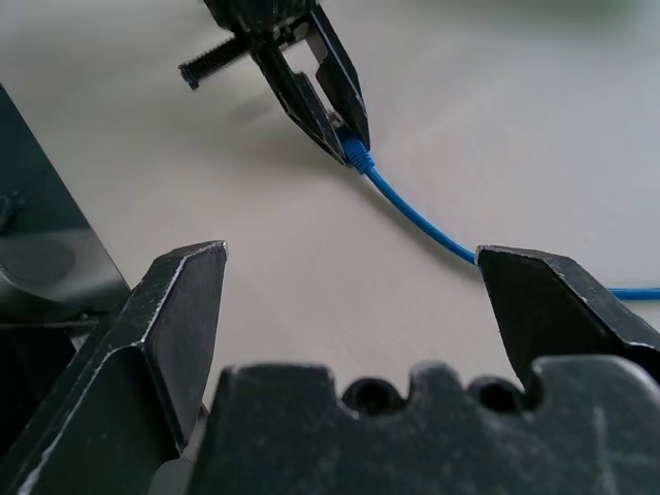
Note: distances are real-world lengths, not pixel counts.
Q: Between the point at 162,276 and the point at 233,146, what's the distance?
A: ~16.9 cm.
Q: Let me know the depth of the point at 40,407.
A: ~5.1 cm.
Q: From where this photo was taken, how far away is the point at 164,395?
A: ~6.2 cm.
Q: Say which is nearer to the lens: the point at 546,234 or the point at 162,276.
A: The point at 162,276.
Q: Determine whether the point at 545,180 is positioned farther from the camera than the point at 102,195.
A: No.
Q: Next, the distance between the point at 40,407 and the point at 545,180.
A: ~21.3 cm.
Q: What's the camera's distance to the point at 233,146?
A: ~22.7 cm.
